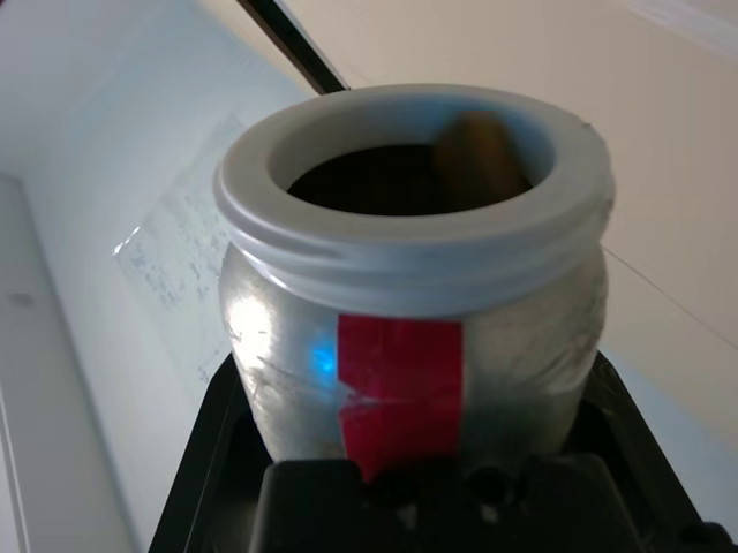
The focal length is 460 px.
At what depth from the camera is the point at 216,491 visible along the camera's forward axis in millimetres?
73

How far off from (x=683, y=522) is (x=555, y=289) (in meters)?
0.037

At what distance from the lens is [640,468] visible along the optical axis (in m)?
0.069

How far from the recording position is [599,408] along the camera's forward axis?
7.7cm

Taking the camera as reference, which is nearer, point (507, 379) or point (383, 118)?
point (507, 379)

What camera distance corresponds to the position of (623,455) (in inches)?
2.77

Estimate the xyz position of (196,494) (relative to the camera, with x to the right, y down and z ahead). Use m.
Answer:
(-0.028, 0.035, 0.073)

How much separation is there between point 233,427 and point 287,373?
0.024m

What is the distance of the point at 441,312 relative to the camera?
6.1 centimetres

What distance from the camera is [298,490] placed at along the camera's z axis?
6.1 centimetres

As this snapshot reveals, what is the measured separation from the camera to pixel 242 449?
83 mm

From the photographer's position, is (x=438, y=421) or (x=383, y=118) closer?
(x=438, y=421)

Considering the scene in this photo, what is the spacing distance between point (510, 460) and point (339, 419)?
2.7 centimetres

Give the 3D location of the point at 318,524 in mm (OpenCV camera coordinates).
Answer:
(-6, 31, 56)

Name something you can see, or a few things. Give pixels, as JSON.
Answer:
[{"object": "brownish-gold pill", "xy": [479, 152]}]

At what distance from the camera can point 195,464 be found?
0.077 meters

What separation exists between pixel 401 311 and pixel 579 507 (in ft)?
0.109
